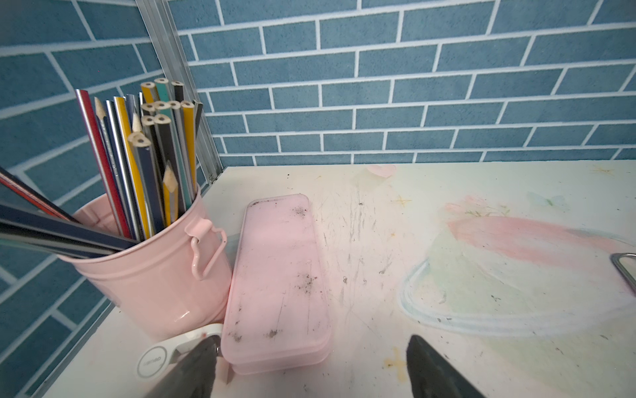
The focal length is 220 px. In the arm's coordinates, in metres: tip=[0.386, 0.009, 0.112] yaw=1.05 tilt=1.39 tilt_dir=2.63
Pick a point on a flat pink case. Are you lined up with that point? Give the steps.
Flat pink case: at (275, 276)
Spot straight below the gripper: below the picture
Error right in the picture ≈ -0.035 m
Error up in the picture ≈ 0.100 m
Picture right, in the arm's axes = (cos(yaw), sin(yaw)) = (cos(1.05), sin(1.05)) = (0.498, 0.867)
Picture up, in the arm's axes = (-sin(yaw), cos(yaw)) = (-0.867, 0.498)
Move = error right * picture right + error up * picture up = -0.035 * (0.498, 0.867) + 0.100 * (-0.867, 0.498) = (-0.104, 0.019) m
Goal = tip + move = (0.386, 0.009) + (-0.104, 0.019) = (0.282, 0.028) m
Length of the move = sqrt((-0.104)^2 + 0.019^2) = 0.106 m
Lined up (within 0.02 m)? 0.106 >= 0.02, so no
